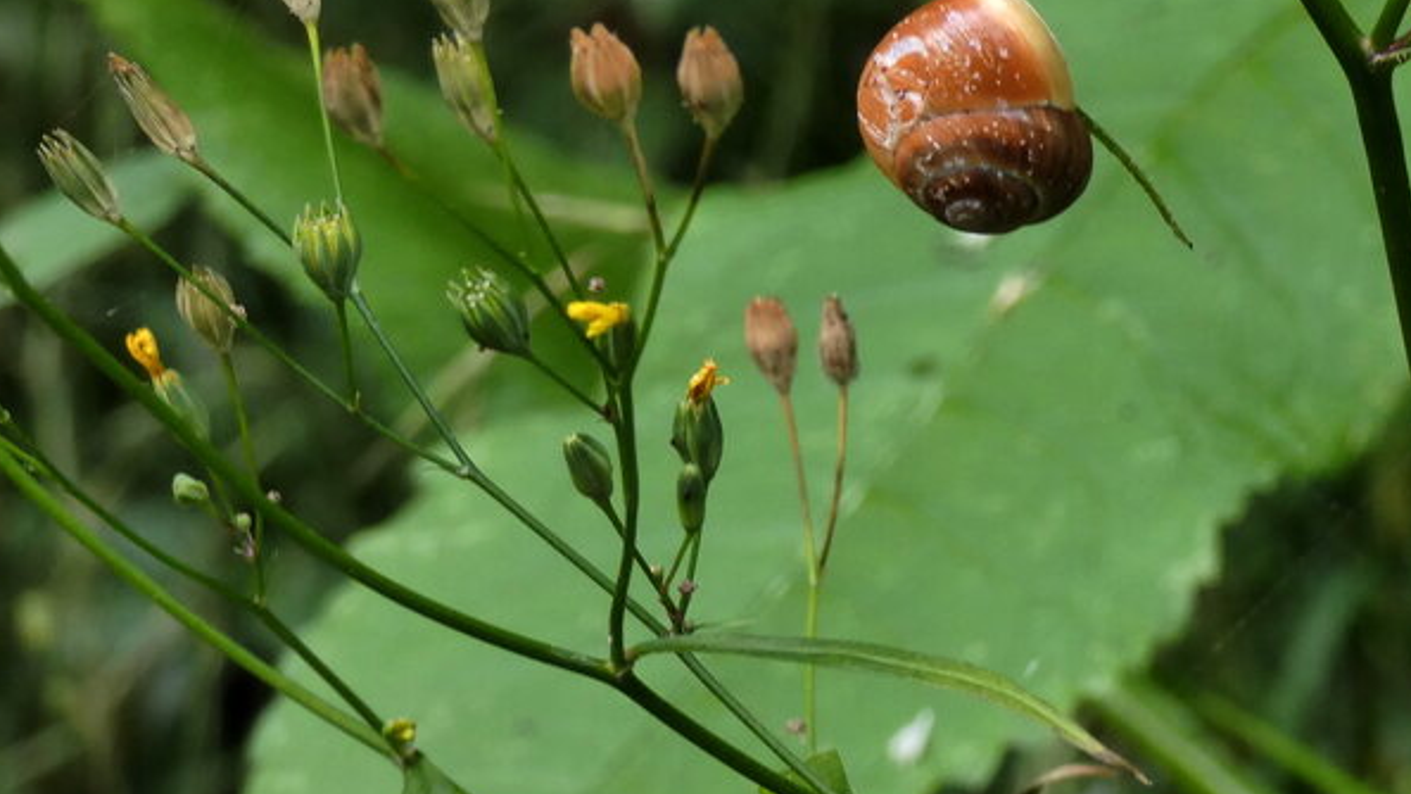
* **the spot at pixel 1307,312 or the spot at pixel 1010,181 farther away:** The spot at pixel 1307,312
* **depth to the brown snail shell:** 11.3 inches
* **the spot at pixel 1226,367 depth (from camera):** 16.6 inches
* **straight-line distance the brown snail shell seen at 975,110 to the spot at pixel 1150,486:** 5.1 inches
